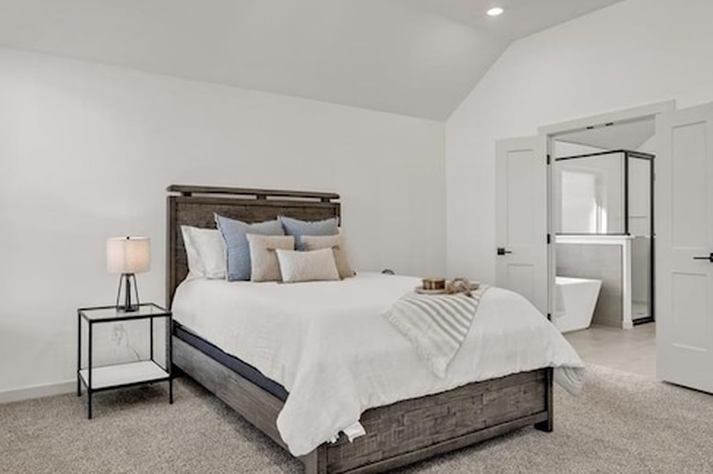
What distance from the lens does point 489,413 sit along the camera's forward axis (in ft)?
9.03

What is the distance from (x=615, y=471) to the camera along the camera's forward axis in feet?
8.30

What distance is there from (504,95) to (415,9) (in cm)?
150

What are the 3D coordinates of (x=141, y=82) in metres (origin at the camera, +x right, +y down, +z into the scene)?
(-1.70, -1.22, 3.96)

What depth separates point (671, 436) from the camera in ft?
9.88

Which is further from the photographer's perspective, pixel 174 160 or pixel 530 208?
pixel 530 208

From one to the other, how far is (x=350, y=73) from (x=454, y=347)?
322 cm

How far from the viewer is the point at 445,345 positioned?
2481 mm

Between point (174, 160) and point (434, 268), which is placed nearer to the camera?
point (174, 160)

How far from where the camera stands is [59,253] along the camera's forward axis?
357 centimetres

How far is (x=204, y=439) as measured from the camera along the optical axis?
9.17ft

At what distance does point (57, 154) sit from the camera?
11.7 ft

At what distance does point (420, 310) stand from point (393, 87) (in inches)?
131

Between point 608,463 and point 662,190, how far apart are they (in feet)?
7.90

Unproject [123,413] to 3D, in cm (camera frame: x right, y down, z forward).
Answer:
(-151, 114, 319)

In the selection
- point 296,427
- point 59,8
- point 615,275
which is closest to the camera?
point 296,427

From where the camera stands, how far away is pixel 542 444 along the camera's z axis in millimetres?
2849

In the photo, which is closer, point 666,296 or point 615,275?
point 666,296

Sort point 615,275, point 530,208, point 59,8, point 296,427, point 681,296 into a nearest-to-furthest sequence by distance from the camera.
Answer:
point 296,427 < point 59,8 < point 681,296 < point 530,208 < point 615,275

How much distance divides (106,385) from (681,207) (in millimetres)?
4299

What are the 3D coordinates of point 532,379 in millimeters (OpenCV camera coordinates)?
(979, 804, 2956)

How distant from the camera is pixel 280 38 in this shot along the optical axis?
4260mm

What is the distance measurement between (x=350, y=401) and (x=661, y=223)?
3.25 m
